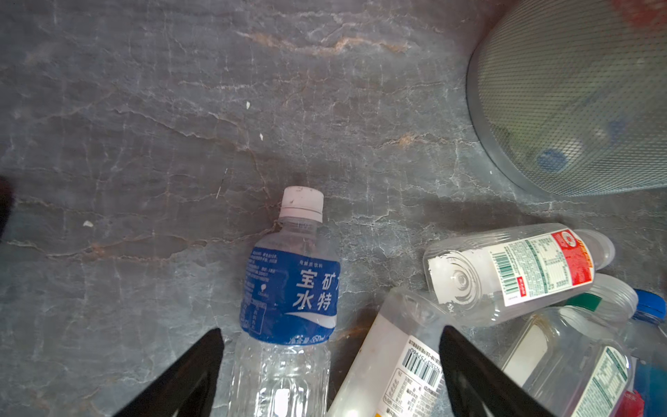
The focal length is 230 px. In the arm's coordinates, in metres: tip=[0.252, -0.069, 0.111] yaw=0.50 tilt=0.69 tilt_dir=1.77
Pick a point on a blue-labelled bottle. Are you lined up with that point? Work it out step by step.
Blue-labelled bottle: pixel (292, 300)
Where the gripper would land, going straight down: (311, 316)
Gap right in the picture: about -0.011 m
Gap up in the picture: about 0.009 m
Picture right, in the arm's axes = (cos(yaw), sin(yaw)) = (cos(0.50), sin(0.50)) = (0.878, 0.479)
Picture up, in the arm's axes = (-sin(yaw), cos(yaw)) = (-0.479, 0.878)
Move = gap right * picture right + gap up * picture up = -0.011 * (0.878, 0.479) + 0.009 * (-0.479, 0.878) = (-0.014, 0.003) m
Target = tip + move = (0.252, -0.069) + (-0.014, 0.003) = (0.238, -0.066) m
Length of the move = sqrt((-0.014)^2 + 0.003^2) = 0.014 m
Lined up (within 0.02 m)? 0.014 < 0.02, so yes
